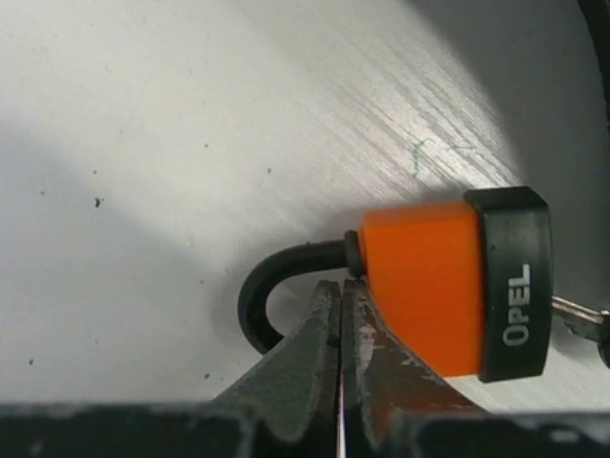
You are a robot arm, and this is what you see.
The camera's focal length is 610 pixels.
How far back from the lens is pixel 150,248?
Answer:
About 0.155 m.
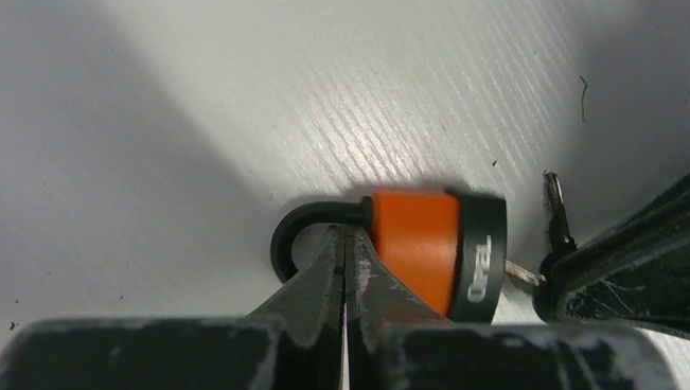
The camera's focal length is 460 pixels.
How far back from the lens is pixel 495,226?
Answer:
About 0.141 m.
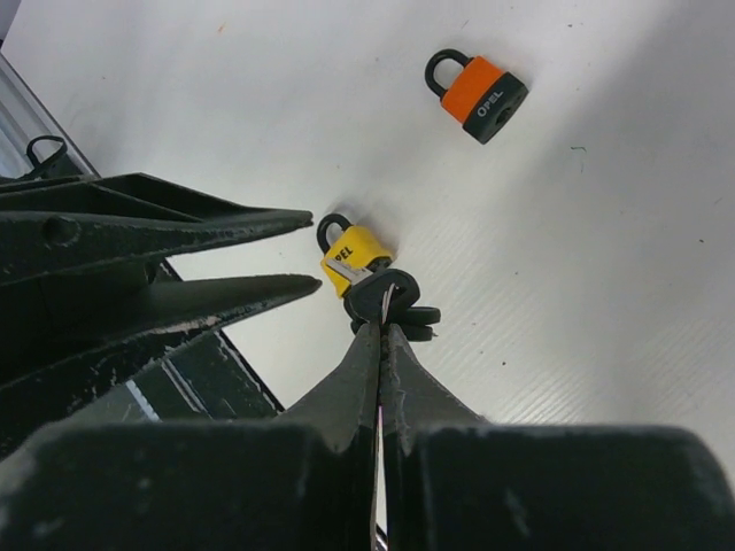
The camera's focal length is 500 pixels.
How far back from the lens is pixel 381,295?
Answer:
About 0.162 m.
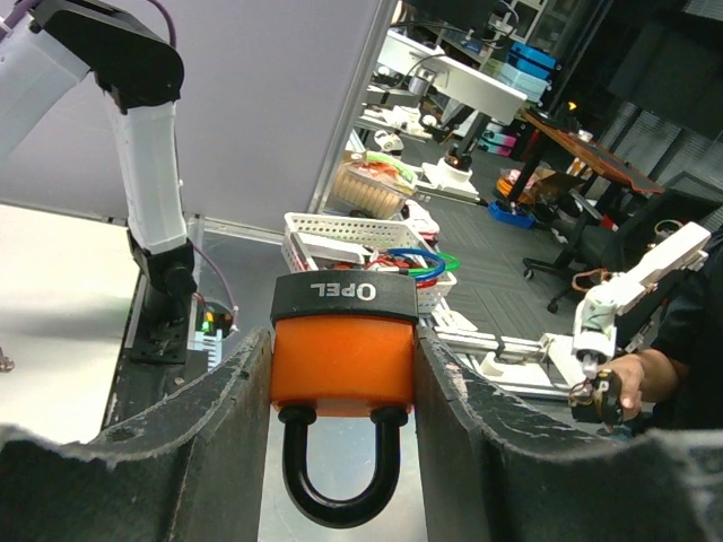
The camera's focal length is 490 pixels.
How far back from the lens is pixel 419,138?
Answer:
About 1.567 m.
